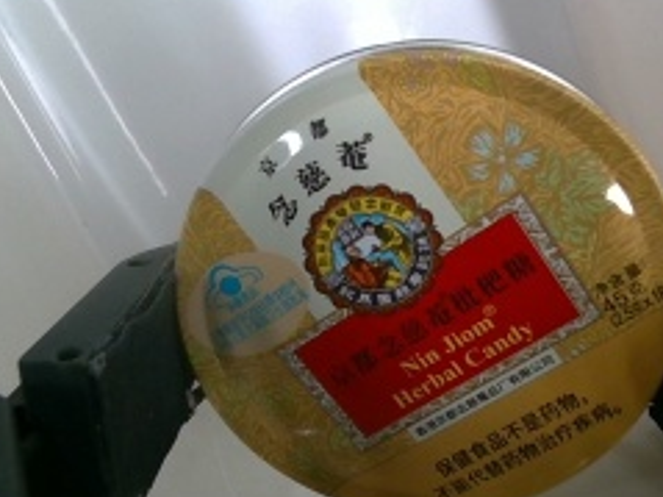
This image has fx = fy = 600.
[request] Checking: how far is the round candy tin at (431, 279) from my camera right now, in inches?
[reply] 3 in.
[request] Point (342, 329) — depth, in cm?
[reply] 7 cm.
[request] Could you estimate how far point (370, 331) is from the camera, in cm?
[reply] 7 cm.
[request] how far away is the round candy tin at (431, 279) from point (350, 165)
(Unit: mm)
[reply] 16 mm.
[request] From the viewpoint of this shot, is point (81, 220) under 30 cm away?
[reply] Yes.
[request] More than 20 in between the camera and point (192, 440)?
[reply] No.
